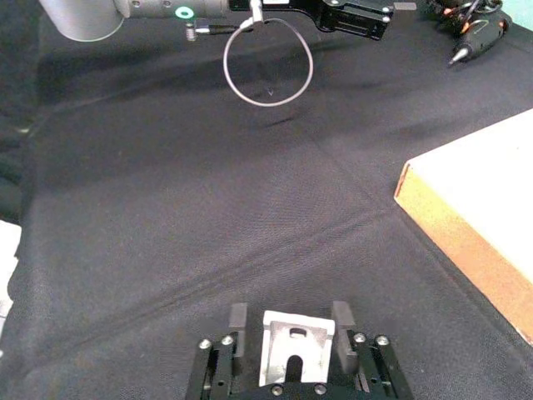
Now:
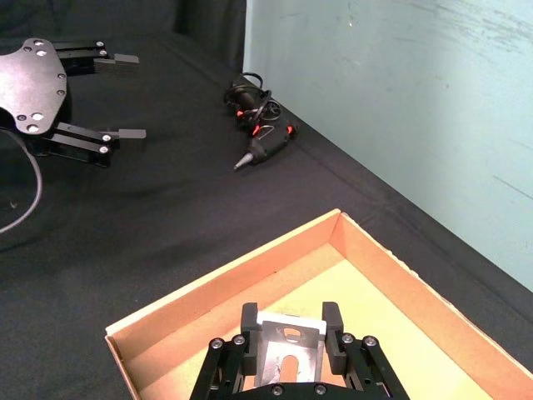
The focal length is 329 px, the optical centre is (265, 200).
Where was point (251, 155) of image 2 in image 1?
[466, 50]
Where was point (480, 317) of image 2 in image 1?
out of view
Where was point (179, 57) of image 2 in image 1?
out of view
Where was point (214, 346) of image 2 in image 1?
on the gripper
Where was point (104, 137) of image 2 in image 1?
[384, 9]
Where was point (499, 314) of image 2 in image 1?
out of view
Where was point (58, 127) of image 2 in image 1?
[349, 1]
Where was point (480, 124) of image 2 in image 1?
out of view
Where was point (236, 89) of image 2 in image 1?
out of view
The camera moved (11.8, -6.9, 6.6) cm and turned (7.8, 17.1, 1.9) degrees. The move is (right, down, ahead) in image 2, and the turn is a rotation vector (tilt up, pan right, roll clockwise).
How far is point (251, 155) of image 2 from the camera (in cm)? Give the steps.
Match in image 1: (466, 50)
Lens distortion: small
With the camera's turn undone = (466, 50) rotated by (-7.8, -17.1, -1.9) degrees = (340, 111)
Shift in x = 340 - 251 = 89 px
Pixels from centre = 340 - 265 = 75 px
Depth = (focal length · move right - pixels from centre · move ahead) / shift = (329 · 11.8 - 75 · 6.6) / 89 = (3882.2 - 495) / 89 = 3387.2 / 89 = 38.1 cm
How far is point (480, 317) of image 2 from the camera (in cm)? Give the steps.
Match in image 1: out of view, so can't triangulate
Depth by eye ≈ 28.0 cm
